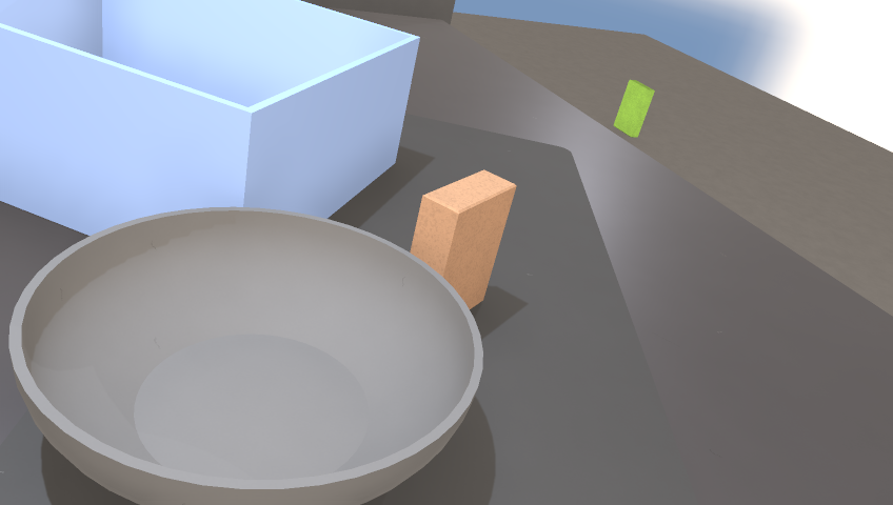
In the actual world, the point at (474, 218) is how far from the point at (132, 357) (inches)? 5.4
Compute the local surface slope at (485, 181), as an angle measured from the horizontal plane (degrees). 0
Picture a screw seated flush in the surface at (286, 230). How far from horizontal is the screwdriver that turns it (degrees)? 10
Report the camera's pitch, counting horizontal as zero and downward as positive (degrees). 29
